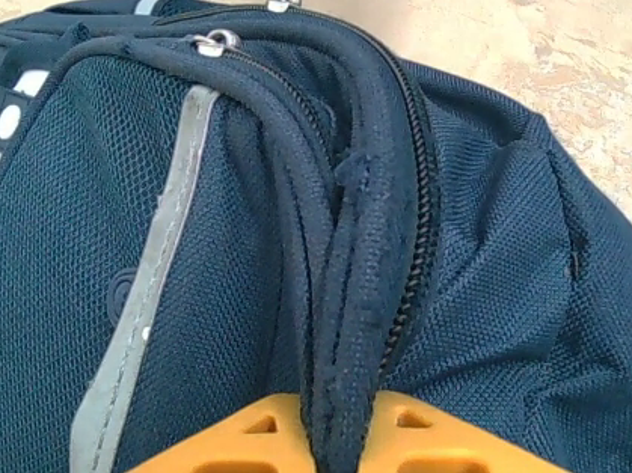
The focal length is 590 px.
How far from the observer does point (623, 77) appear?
327 mm

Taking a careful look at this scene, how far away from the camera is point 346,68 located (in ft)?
0.35

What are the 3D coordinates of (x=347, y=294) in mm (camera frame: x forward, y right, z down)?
(78, 4, 8)

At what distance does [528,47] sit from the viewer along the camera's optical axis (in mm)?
355

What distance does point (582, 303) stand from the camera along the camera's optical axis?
0.11 meters

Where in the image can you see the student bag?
(501, 302)

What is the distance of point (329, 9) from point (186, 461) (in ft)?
1.31

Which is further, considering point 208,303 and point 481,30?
point 481,30

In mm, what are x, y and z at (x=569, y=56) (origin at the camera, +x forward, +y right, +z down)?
(344, 152, -108)

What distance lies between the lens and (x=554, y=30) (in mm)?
358

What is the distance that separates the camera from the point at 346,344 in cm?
7.5

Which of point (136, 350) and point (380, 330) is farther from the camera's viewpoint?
point (136, 350)

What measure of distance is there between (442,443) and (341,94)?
62 millimetres

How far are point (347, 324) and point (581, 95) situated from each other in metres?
0.30

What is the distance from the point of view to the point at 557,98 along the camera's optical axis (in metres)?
0.33

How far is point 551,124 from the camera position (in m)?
0.32

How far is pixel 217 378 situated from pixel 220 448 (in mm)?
40

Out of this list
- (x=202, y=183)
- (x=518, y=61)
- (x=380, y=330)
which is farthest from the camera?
(x=518, y=61)
